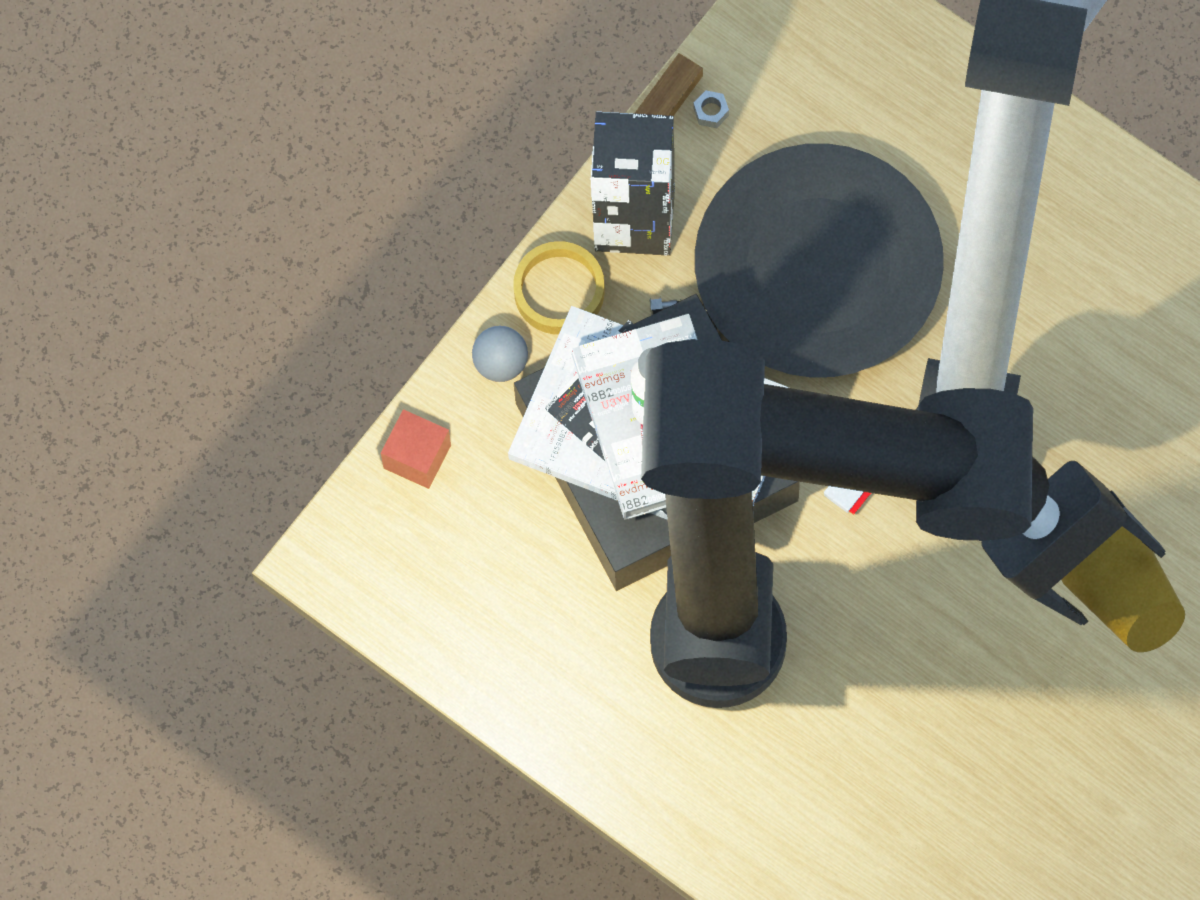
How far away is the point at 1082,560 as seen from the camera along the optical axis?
4.86 m

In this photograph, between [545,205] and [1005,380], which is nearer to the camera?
[1005,380]

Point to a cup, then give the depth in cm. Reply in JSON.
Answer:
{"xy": [1128, 592], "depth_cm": 493.9}

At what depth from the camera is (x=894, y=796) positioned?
5166 mm

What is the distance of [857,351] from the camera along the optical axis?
5.29 meters

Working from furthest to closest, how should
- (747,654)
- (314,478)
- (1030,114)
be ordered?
(314,478), (747,654), (1030,114)

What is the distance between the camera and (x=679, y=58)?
17.674 ft

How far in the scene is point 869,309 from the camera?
5.32m

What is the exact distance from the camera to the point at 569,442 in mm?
5193

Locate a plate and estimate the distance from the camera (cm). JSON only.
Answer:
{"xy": [819, 259], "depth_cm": 533.7}

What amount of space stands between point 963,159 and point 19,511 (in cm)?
133.3

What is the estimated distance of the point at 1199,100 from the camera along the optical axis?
624.2 cm

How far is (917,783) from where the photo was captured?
5.17 metres

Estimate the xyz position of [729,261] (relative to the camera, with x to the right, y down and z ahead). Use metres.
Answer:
(0.131, -0.191, 5.332)

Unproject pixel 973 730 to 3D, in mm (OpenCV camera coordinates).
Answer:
(369, 277, 5185)

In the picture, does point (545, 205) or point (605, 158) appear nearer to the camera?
point (605, 158)

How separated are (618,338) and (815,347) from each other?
0.23m

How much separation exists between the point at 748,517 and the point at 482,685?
538 millimetres

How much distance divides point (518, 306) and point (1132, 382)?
624mm
